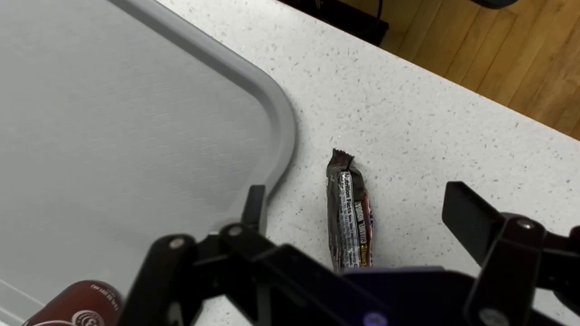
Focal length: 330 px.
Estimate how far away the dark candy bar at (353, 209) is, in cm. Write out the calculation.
Actual span ≈ 3.4 cm
Endpoints: (327, 210), (370, 209)
Span in the image = √((370 - 327)² + (210 - 209)²) = 43 px
Depth = focal length × actual span / span in the image = 330 × 3.4 / 43 = 26.1 cm
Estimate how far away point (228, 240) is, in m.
0.107
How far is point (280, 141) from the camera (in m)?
0.255
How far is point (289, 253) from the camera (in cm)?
9.3
